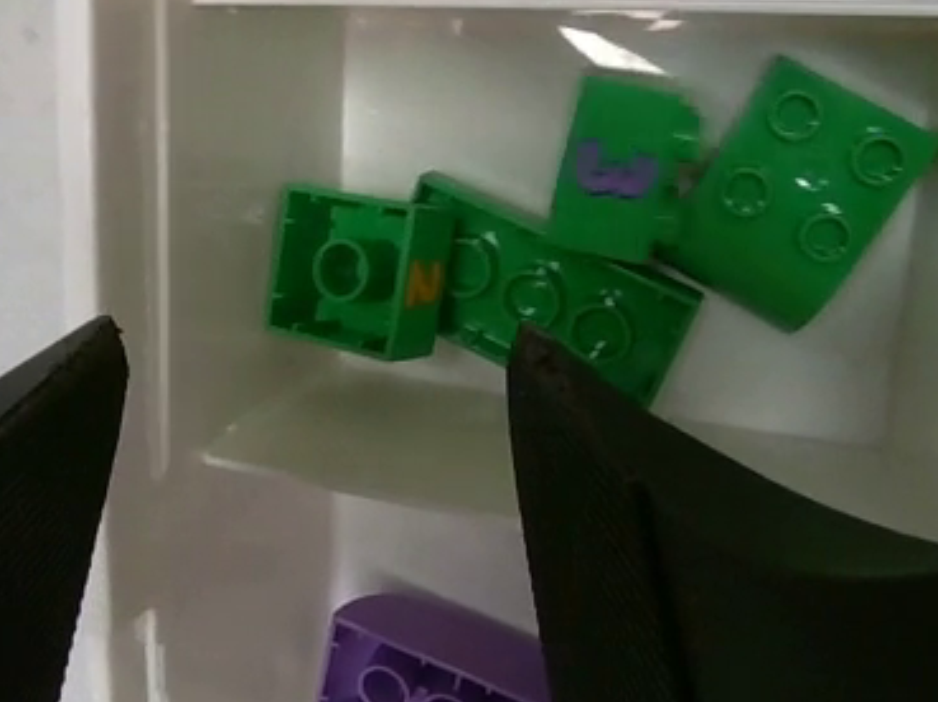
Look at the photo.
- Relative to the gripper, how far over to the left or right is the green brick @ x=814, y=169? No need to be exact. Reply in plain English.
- 0.09 metres right, more or less.
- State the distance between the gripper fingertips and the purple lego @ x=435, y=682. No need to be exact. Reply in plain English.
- My estimate: 0.12 metres.
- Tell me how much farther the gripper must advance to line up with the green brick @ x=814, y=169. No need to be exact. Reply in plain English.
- Approx. 0.04 metres.
